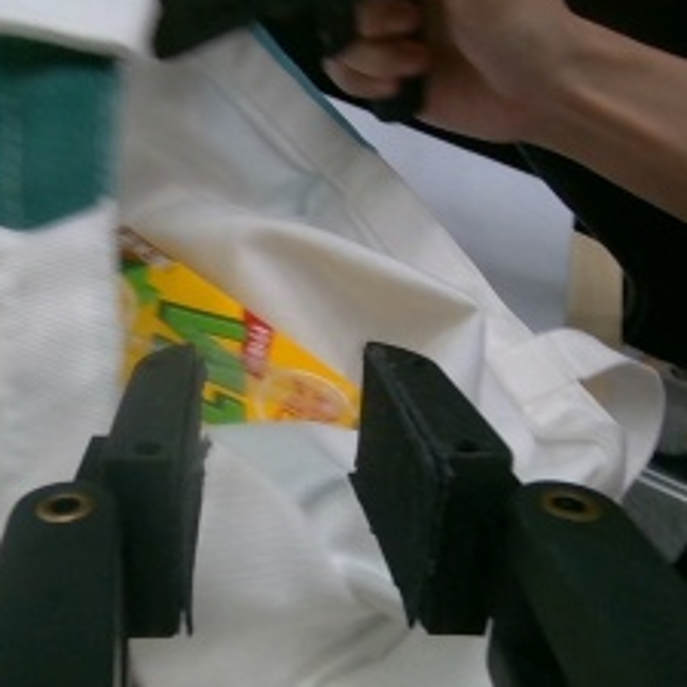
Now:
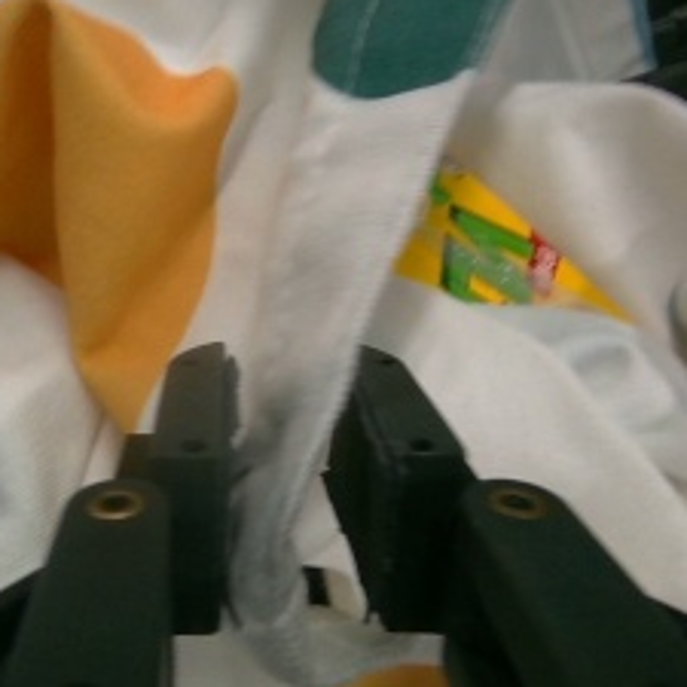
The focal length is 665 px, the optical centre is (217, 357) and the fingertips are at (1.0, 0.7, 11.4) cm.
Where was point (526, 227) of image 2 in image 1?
[237, 307]
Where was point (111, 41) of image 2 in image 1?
out of view
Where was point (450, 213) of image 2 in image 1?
[159, 309]
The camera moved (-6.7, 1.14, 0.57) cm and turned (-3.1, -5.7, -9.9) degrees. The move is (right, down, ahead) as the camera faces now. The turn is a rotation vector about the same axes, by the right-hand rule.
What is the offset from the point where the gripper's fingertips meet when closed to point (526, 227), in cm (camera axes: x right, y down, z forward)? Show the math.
Same point in image 1: (237, 307)
Lens distortion: small
Without the rotation = (237, 307) rotated by (3.1, 5.7, 9.9) degrees = (315, 280)
Disparity in x = 315 - 526 = -211 px
Pixels from centre = 315 - 217 = 98 px
Depth = (focal length × move right - pixels from centre × move ahead) / disparity = (665 × (-6.7) - 98 × 0.57) / (-211) = (-4455.5 - 55.86) / (-211) = -4511.36 / (-211) = 21.4 cm
Right of the camera = (x - centre x) × depth / focal length = (526 - 217) × 21.4 / 665 = 9.9 cm
Down from the camera = (y - centre y) × depth / focal length = (227 - 357) × 21.4 / 665 = -4.2 cm
Offset = (right, down, depth) - fingertips = (9.9, -4.2, 21.4) - (1.0, 0.7, 11.4) = (8.9, -4.9, 10.0) cm
Between the fingers? no
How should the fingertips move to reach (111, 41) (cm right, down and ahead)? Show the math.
Same point in image 1: out of view, so can't triangulate
Estimated depth ≈ 12.9 cm
Right of the camera = (x - centre x) × depth / focal length = (111 - 217) × 12.9 / 665 = -2.1 cm
Down from the camera = (y - centre y) × depth / focal length = (41 - 357) × 12.9 / 665 = -6.1 cm
Offset = (right, down, depth) - fingertips = (-2.1, -6.1, 12.9) - (1.0, 0.7, 11.4) = (-3.1, -6.8, 1.5) cm
Between the fingers? no
